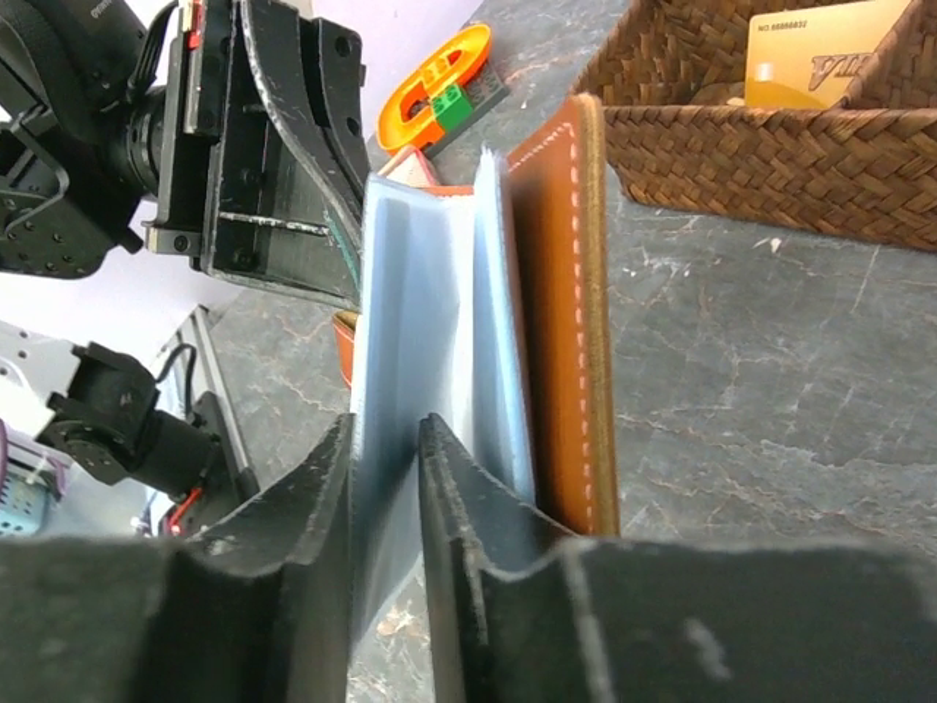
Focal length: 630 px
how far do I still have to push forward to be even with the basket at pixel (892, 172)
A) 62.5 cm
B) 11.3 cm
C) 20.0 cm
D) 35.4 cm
B) 11.3 cm

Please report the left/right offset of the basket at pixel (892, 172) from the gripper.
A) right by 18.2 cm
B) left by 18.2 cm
A) right by 18.2 cm

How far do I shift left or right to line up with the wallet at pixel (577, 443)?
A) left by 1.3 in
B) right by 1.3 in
B) right by 1.3 in

